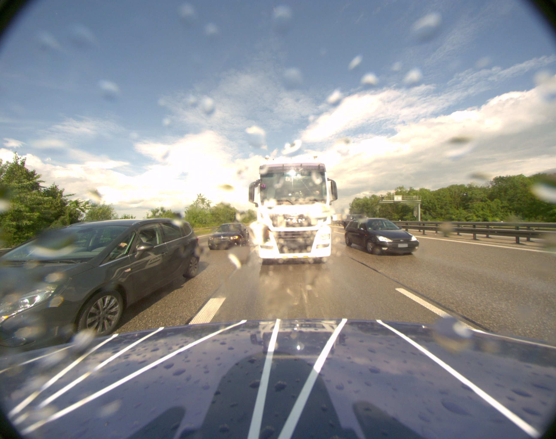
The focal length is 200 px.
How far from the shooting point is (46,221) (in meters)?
13.6

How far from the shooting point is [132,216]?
19.5m

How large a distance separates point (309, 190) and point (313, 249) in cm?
301

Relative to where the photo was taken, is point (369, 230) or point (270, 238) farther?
point (369, 230)

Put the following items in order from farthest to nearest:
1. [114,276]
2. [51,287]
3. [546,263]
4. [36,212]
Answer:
[36,212] > [546,263] > [114,276] > [51,287]

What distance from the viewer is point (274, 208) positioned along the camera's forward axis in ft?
21.1

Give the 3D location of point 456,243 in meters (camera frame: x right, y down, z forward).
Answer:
(9.67, 1.20, 10.63)

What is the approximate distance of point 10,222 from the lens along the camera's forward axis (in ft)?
34.7

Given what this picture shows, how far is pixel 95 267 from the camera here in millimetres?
2706

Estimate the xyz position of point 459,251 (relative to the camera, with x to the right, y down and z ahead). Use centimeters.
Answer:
(784, 129, 850)

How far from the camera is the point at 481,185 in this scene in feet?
257

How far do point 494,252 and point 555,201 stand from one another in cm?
3821

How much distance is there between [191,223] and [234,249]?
23034 mm

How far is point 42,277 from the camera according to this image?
2482mm

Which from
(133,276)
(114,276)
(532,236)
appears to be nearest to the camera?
(114,276)

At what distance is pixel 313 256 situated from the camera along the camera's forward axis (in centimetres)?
627

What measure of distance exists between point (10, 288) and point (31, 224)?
43.4ft

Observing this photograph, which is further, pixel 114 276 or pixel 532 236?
pixel 532 236

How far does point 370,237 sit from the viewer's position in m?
8.04

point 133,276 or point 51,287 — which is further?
point 133,276

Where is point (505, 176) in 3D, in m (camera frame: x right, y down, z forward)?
(84.60, -16.77, 72.89)

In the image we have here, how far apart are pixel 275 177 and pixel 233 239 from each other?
5201 millimetres

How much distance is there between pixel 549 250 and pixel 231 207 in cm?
6090
